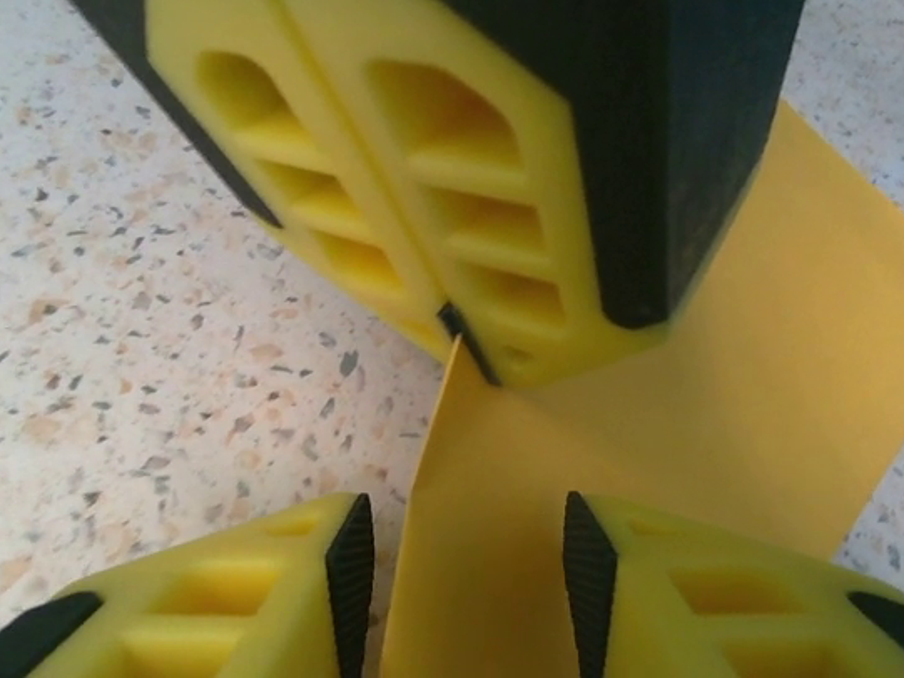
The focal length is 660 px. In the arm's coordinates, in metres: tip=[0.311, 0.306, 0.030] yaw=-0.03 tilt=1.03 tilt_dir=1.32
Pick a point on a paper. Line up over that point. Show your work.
Paper: at (812, 348)
Going straight down, the gripper lands at: (427, 549)
Offset right in the picture ≈ 0.069 m
Offset up in the picture ≈ 0.036 m
Picture right, in the arm's axes = (cos(yaw), sin(yaw)) = (cos(-0.03), sin(-0.03)) = (1.000, -0.030)
Picture up, in the arm's axes = (-sin(yaw), cos(yaw)) = (0.030, 1.000)
Move = offset right × picture right + offset up × picture up = 0.069 × (1.000, -0.030) + 0.036 × (0.030, 1.000) = (0.070, 0.034) m
Target = tip + move = (0.311, 0.306) + (0.070, 0.034) = (0.381, 0.340) m
Distance to move = √(0.070² + 0.034²) = 0.078 m
Lined up before moving (within 0.02 m)? 0.078 ≥ 0.02, so no
